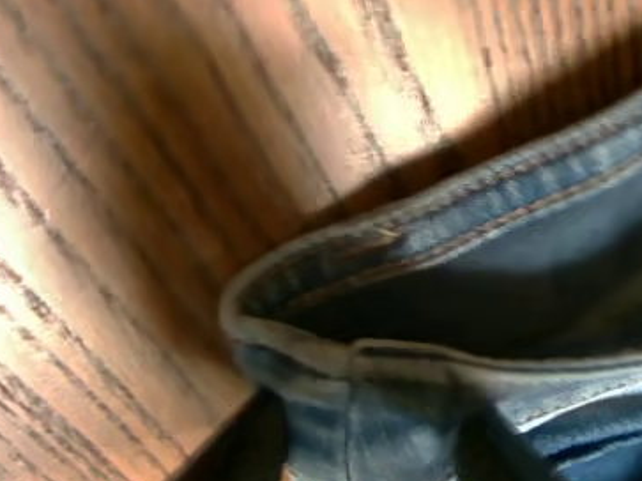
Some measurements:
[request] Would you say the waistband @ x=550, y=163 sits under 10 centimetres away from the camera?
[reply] yes
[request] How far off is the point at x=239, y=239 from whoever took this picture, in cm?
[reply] 8.9 centimetres
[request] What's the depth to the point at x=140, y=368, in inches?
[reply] 3.8 inches
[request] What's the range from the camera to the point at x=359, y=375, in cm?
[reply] 8.8 centimetres
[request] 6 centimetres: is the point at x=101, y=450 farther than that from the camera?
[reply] yes
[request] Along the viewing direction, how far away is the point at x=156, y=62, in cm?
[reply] 7.6 centimetres
